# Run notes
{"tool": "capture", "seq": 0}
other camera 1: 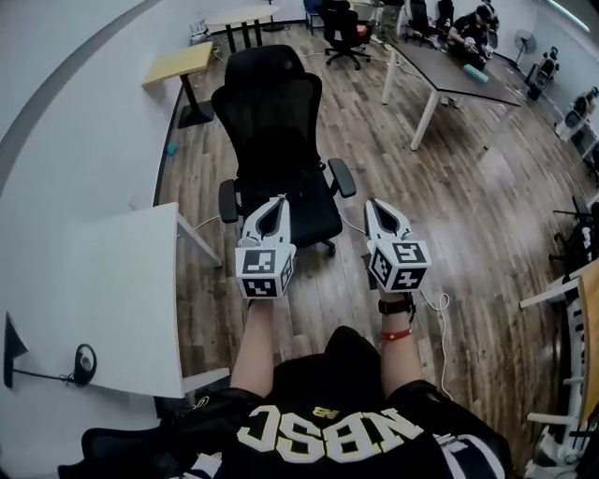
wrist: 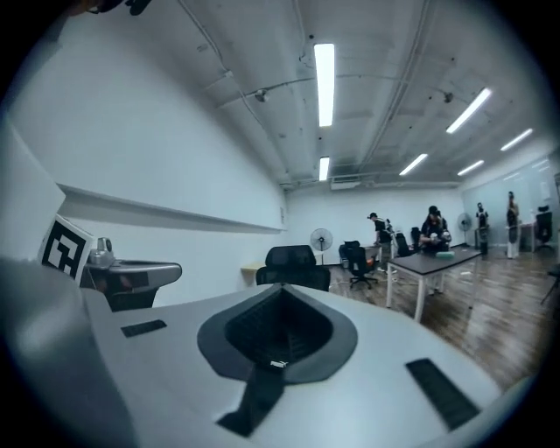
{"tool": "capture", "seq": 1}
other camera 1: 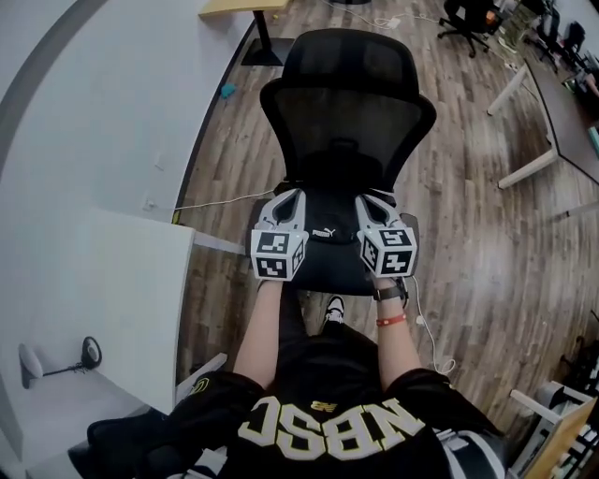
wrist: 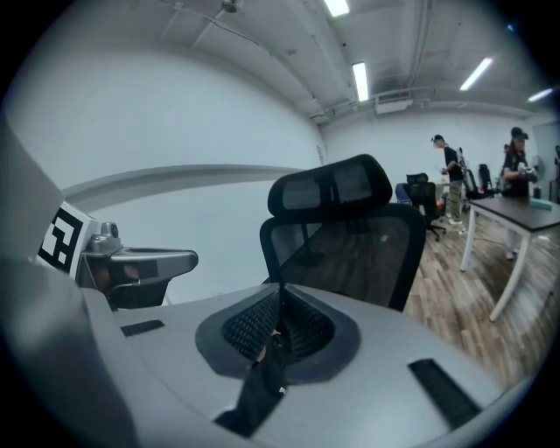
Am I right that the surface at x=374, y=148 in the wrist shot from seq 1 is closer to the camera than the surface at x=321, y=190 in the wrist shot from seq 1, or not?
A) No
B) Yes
A) No
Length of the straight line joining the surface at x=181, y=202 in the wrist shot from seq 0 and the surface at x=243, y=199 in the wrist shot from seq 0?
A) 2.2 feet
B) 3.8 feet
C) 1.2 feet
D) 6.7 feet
B) 3.8 feet
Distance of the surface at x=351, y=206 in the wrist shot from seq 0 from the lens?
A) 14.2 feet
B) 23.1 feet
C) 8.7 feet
A) 14.2 feet
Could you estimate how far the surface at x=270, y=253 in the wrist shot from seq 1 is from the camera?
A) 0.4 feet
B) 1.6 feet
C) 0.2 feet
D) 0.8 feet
B) 1.6 feet
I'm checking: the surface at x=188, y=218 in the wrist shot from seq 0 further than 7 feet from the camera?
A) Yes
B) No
B) No
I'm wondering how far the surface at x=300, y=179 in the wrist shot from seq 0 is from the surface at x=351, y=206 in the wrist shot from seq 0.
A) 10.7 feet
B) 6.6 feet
B) 6.6 feet
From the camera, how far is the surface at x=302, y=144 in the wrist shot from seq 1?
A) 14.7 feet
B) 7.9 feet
B) 7.9 feet
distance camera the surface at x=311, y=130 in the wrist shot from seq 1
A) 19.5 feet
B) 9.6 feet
B) 9.6 feet
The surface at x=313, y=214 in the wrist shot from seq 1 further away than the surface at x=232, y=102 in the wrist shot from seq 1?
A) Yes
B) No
B) No
